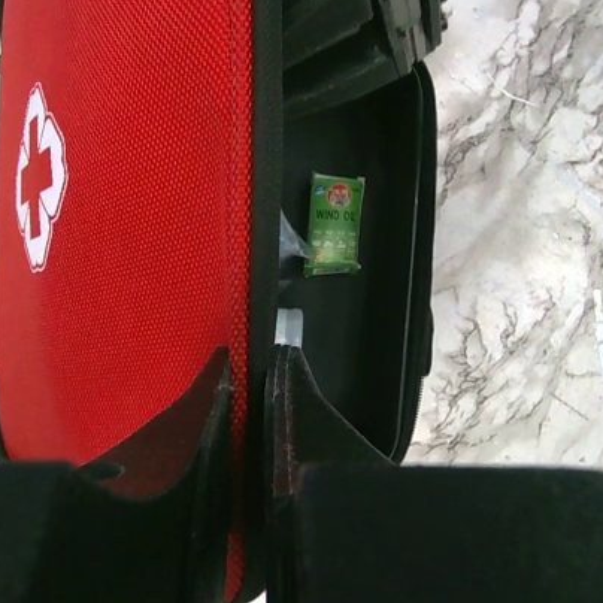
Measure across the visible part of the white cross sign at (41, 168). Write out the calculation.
Real size ≈ 5.5 cm
Endpoints: (31, 269), (48, 111)
Size in the image = √((48 − 31)² + (269 − 111)²) = 159 px
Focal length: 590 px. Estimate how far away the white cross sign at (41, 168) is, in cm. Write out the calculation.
Distance from the camera = focal length × real size ÷ size in the image = 590 × 5.5 ÷ 159 = 20.4 cm
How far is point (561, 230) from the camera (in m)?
0.399
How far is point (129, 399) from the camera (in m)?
0.161
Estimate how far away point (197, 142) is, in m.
0.136
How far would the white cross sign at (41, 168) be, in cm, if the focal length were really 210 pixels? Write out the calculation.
Distance from the camera = focal length × real size ÷ size in the image = 210 × 5.5 ÷ 159 = 7.3 cm
